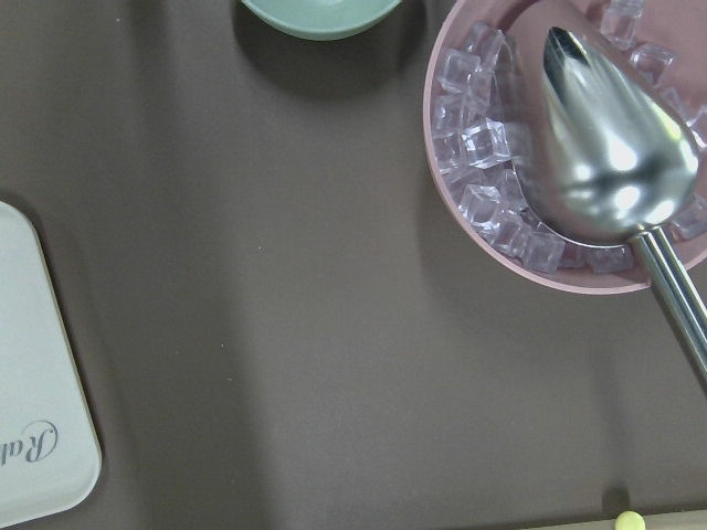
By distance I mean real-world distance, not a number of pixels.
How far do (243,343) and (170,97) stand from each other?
181 millimetres

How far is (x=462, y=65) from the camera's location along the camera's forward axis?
1.012 ft

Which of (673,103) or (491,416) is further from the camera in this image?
(491,416)

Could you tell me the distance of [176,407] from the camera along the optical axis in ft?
1.200

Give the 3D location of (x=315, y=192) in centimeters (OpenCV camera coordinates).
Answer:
(-2.8, -5.1, 36.5)

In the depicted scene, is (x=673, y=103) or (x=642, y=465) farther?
(x=642, y=465)

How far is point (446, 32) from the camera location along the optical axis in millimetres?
277

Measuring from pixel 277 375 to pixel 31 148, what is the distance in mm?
234

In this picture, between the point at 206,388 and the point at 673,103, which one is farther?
the point at 206,388

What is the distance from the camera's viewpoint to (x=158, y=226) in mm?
361

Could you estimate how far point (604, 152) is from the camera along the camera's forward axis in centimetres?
27.6

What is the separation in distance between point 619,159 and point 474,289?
0.137 meters

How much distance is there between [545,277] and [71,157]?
1.059 ft

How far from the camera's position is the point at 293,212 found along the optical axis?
365mm

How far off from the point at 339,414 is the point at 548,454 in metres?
0.159

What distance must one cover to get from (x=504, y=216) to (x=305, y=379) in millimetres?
179

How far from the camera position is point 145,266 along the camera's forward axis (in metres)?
0.361

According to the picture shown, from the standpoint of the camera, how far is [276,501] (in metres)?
0.372

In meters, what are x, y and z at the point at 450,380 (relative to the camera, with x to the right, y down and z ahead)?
(0.070, 0.086, 0.375)

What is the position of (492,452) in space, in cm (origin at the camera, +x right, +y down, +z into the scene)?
(10.2, 14.0, 37.9)

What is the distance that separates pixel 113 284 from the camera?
0.361m
